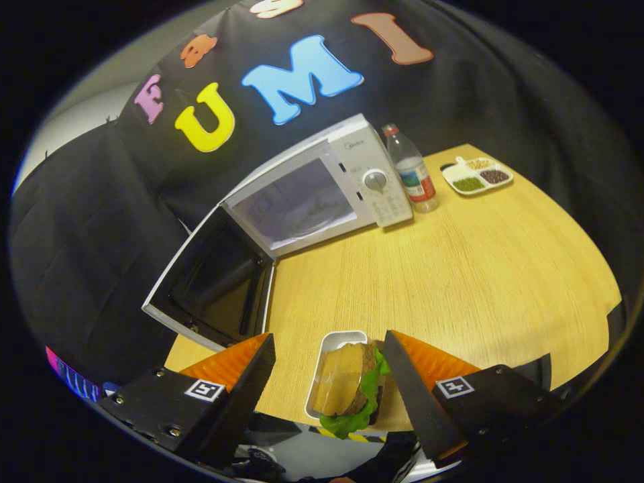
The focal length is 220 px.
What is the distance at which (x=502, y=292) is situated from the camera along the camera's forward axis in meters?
0.21

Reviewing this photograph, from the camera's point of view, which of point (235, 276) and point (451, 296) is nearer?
point (451, 296)

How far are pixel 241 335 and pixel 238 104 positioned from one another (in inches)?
33.12

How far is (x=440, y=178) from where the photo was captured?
48.6cm

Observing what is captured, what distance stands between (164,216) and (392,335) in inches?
50.38

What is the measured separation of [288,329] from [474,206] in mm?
451

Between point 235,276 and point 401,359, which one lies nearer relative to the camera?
point 401,359

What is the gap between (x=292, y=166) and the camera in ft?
1.33

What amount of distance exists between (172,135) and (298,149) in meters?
0.81

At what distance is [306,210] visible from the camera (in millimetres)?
561

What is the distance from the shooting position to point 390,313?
11.47 inches

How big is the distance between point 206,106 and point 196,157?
27.3cm

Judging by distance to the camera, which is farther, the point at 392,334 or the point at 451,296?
the point at 451,296

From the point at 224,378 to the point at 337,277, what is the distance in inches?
13.79

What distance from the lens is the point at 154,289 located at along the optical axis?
0.24 m

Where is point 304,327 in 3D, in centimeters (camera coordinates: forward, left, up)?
(35.9, 3.1, -17.2)

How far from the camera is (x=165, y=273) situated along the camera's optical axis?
0.27 meters

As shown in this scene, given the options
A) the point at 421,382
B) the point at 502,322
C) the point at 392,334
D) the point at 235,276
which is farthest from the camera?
the point at 235,276

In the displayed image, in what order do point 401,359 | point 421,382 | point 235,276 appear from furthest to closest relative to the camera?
point 235,276
point 401,359
point 421,382

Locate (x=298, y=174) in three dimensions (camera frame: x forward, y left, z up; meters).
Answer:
(0.428, 0.048, 0.158)

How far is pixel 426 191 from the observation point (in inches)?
15.48

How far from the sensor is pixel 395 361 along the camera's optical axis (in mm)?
110

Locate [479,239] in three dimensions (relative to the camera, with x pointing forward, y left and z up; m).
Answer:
(0.293, -0.258, 0.007)
